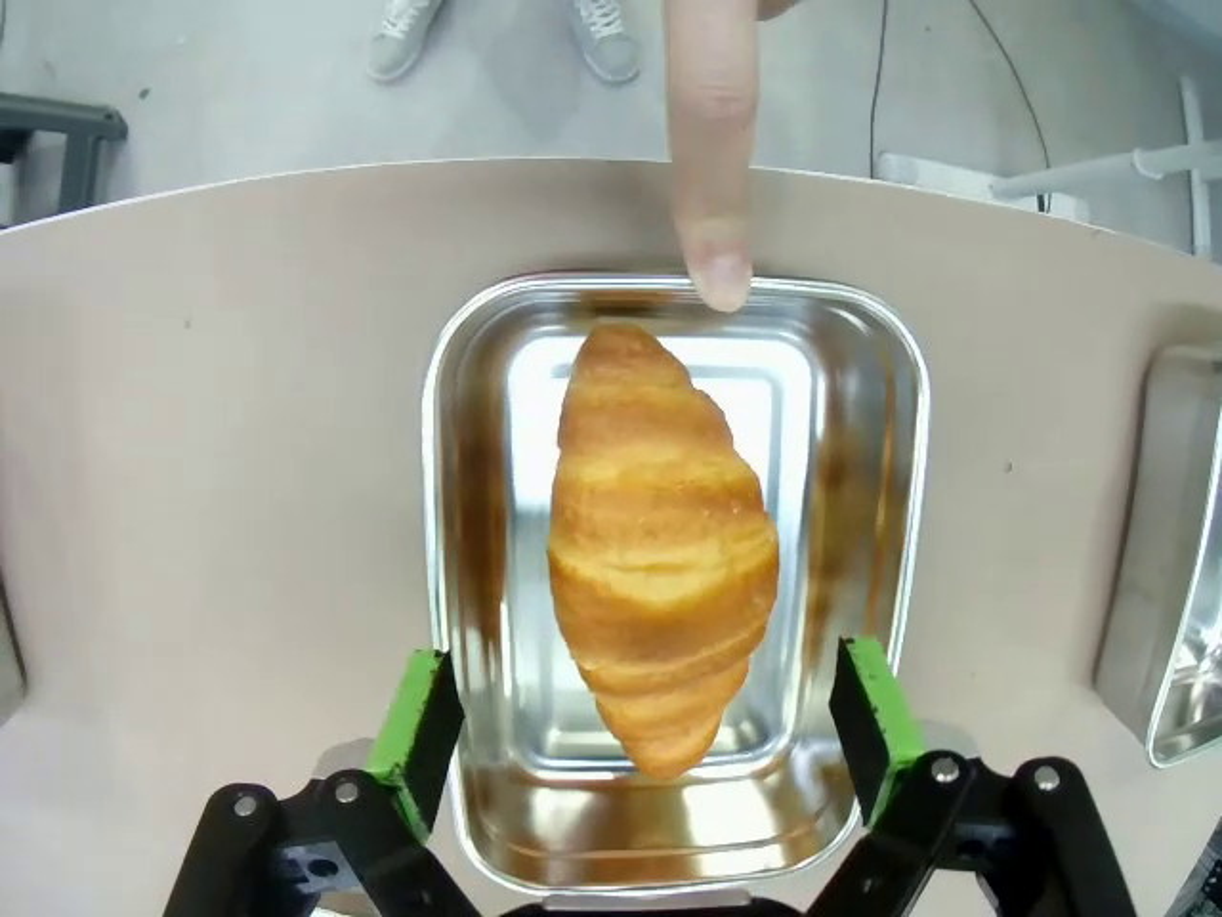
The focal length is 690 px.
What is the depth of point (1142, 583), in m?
0.221
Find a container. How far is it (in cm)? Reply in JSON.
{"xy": [816, 381], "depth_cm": 21.2}
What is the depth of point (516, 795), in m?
0.220
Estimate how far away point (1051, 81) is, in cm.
100.6
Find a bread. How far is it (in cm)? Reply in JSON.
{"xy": [663, 553], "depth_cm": 17.8}
